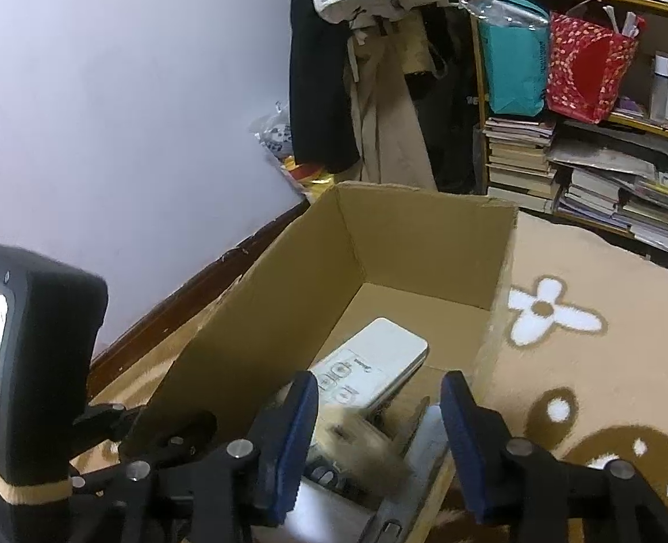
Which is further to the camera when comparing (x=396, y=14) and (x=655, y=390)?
(x=396, y=14)

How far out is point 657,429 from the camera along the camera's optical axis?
0.504 ft

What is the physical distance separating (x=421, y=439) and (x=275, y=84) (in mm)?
1170

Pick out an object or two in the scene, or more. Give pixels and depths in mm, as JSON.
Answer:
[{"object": "shelf", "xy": [638, 96], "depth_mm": 613}]

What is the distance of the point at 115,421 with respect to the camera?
0.500 ft

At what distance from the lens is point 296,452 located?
84mm

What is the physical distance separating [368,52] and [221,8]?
515 millimetres

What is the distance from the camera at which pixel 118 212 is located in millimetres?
925

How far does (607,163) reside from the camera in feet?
2.310

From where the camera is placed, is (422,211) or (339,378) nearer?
(339,378)

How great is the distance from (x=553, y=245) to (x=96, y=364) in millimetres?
1300

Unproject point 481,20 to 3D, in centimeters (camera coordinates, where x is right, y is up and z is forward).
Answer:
(33.8, 63.1, 66.2)

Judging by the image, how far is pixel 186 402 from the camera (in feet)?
0.611

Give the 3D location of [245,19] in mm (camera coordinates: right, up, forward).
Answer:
(-313, 811, 914)

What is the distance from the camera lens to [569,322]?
0.822ft

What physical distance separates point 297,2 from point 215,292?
3.201 ft

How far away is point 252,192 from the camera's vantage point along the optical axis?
47.14 inches

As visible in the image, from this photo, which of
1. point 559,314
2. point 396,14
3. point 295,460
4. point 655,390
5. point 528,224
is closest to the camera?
point 295,460
